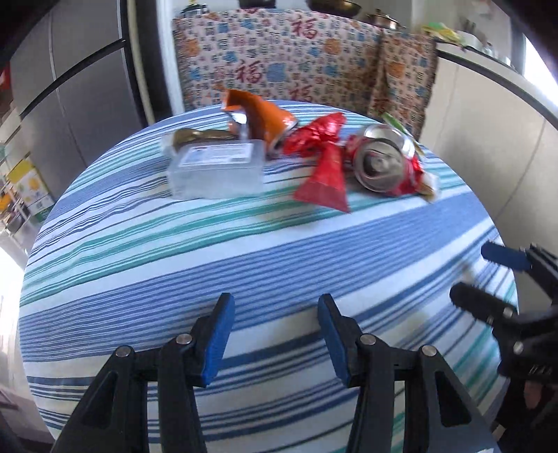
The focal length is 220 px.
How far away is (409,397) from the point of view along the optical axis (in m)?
0.050

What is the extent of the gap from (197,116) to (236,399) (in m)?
0.420

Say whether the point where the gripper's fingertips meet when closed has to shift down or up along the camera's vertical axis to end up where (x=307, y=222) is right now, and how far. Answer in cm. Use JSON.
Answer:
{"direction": "up", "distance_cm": 4.8}

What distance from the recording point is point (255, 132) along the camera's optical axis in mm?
190

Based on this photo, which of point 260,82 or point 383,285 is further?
point 260,82

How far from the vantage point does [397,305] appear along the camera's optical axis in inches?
4.70

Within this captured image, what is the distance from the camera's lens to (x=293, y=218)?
0.546ft

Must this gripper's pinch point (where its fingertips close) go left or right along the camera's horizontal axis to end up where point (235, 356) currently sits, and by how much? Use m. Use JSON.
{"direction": "left", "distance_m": 0.022}

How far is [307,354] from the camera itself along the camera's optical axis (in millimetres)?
104

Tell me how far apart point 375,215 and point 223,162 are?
13.8cm

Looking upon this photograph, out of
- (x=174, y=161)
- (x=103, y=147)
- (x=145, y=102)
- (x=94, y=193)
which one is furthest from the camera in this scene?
(x=103, y=147)

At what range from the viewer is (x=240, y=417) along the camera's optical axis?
0.081 meters

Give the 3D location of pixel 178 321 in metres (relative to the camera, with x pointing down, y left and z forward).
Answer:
(0.051, 0.060, 0.115)

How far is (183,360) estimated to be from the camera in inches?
2.48

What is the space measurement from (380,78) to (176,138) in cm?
104.0

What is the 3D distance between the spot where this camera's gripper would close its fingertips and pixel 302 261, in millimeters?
29

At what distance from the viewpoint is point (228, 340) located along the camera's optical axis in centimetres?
10.9

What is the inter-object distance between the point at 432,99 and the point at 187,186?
38.86 inches

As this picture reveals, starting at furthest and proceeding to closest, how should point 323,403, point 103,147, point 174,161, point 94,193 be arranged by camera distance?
point 103,147
point 94,193
point 174,161
point 323,403

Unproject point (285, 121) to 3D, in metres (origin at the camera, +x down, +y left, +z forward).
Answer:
(-0.113, -0.009, 0.183)

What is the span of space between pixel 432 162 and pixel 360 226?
0.238 m

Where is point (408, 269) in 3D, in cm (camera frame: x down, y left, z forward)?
(2.3, -10.0, 13.6)

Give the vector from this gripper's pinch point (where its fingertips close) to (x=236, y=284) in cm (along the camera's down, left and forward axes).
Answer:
(-0.6, 2.4, 0.1)

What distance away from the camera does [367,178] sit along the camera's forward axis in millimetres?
179

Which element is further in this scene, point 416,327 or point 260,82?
point 260,82

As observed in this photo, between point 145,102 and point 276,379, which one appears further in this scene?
point 145,102

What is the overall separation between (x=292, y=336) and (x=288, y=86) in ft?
3.269
